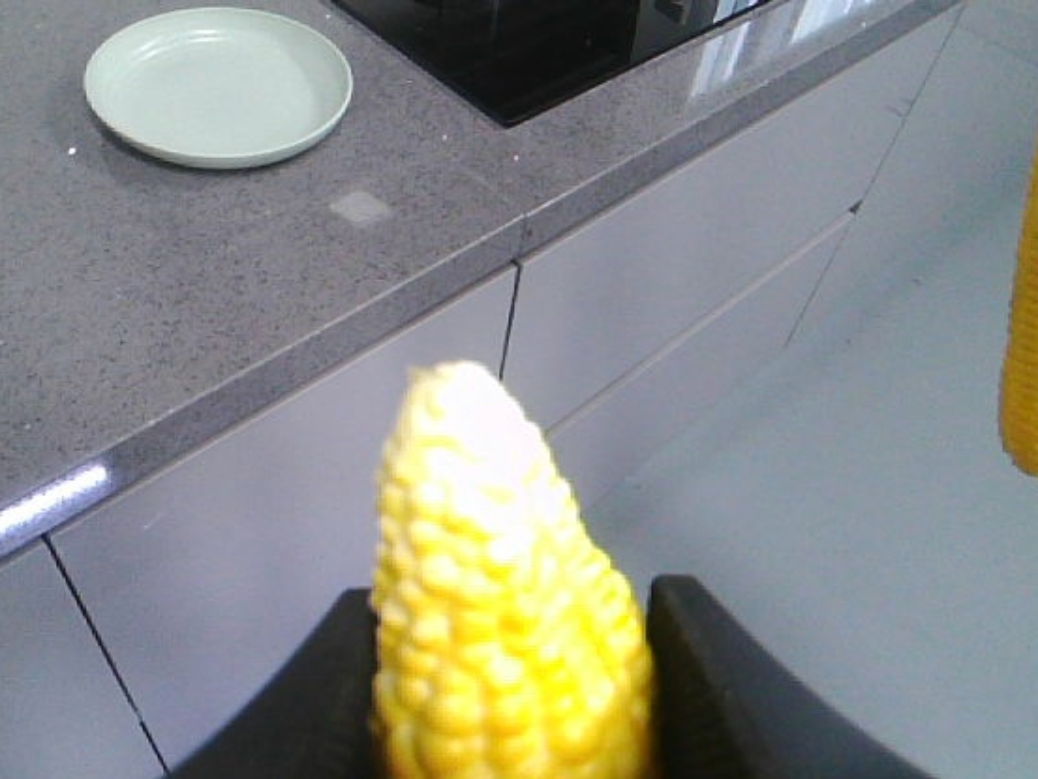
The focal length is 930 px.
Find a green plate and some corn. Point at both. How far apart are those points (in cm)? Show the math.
Green plate: pixel (222, 85), depth ≈ 76.9 cm
Corn: pixel (507, 657), depth ≈ 9.9 cm
Gap in the image plane ≈ 37.9 cm
Depth gap = 76.9 - 9.9 = 67.0 cm
Straight-line distance = √(gap in the image plane² + depth gap²) = √(37.9² + 67.0²) = 77.0 cm
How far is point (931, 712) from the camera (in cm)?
134.1
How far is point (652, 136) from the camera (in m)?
0.809
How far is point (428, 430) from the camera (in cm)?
10.1
